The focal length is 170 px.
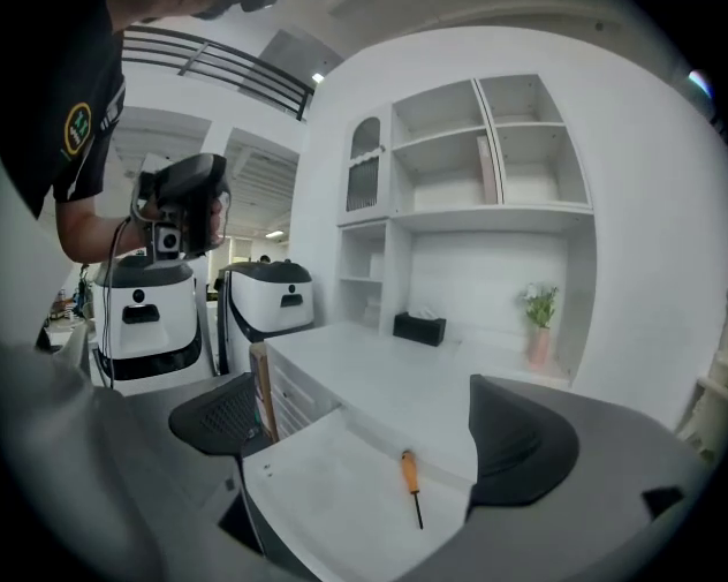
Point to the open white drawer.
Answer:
(332, 490)

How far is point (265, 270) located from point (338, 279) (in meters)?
0.46

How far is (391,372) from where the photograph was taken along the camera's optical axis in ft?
1.51

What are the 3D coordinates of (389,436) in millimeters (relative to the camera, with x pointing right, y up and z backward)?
(62, -346, -342)

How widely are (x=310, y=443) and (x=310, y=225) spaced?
1.48m

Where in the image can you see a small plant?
[538, 318]

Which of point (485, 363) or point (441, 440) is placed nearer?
point (441, 440)

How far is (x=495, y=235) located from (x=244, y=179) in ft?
11.28

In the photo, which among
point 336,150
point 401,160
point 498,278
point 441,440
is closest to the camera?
point 441,440

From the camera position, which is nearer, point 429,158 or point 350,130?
point 429,158

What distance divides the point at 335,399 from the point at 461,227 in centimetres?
75.6

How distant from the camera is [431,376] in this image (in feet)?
1.46

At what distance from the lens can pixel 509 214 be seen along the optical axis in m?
0.44

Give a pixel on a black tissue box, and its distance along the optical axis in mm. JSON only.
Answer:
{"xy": [419, 329], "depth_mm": 698}

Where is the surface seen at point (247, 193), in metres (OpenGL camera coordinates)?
(-2.286, 1.918, -2.767)

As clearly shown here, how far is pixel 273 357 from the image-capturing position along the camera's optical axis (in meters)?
0.57

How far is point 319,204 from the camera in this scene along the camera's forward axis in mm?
1334

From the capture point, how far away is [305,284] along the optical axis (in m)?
1.14

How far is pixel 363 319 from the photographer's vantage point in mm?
1028

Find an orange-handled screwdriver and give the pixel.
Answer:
[410,483]

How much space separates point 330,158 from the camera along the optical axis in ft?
4.11
